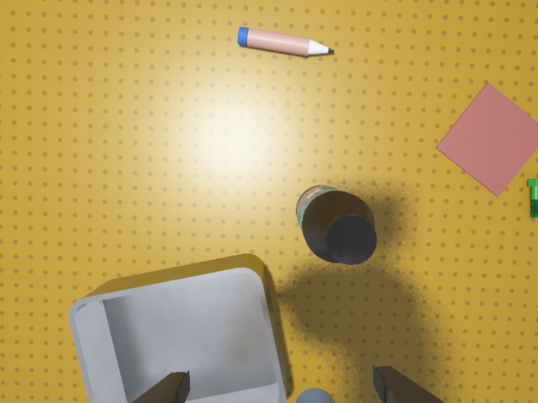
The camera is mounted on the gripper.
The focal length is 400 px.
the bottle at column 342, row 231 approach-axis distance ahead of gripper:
10 cm
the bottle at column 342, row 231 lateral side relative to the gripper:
Right
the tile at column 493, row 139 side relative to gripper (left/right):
Right
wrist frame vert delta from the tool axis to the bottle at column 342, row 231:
4 cm up
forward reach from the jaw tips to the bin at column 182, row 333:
27 cm
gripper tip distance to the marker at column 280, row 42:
32 cm
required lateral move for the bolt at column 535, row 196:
Right
